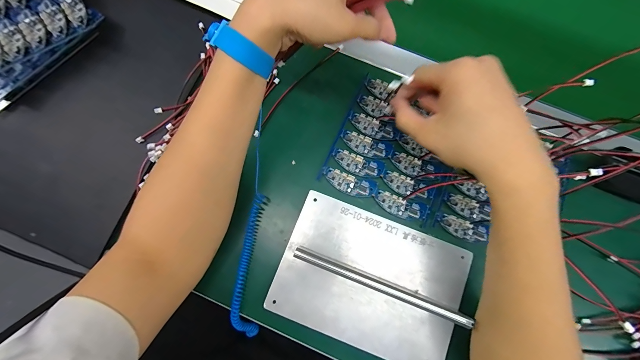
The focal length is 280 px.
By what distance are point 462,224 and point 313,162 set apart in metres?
0.190

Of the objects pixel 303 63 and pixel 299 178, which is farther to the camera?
pixel 303 63

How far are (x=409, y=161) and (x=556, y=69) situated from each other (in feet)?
3.115

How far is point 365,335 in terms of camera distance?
0.292 m

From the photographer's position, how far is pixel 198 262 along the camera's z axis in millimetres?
274

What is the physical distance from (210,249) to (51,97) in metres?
0.317

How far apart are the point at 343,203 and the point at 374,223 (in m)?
0.042

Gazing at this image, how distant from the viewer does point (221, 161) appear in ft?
0.804

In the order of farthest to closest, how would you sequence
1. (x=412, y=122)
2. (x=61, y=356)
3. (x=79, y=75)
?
(x=79, y=75) → (x=412, y=122) → (x=61, y=356)

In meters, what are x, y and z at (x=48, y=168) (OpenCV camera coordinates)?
(-0.337, -0.015, 0.342)

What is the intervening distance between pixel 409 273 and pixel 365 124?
0.603ft

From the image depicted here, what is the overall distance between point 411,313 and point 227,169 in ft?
0.809

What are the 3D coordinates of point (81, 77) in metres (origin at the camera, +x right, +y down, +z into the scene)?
(-0.319, -0.137, 0.368)

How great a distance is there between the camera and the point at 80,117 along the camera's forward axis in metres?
0.357

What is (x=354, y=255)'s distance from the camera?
0.313 metres

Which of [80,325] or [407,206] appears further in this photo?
[407,206]

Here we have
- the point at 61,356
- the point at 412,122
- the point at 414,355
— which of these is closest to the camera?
the point at 61,356

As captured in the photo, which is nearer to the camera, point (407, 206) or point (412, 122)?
point (412, 122)

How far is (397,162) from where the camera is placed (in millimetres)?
338

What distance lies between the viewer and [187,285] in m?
0.275

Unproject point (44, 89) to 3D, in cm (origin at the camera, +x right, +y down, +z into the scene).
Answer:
(-36.7, -12.0, 36.6)

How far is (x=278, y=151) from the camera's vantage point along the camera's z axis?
1.130ft

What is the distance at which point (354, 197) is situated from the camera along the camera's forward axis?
330mm
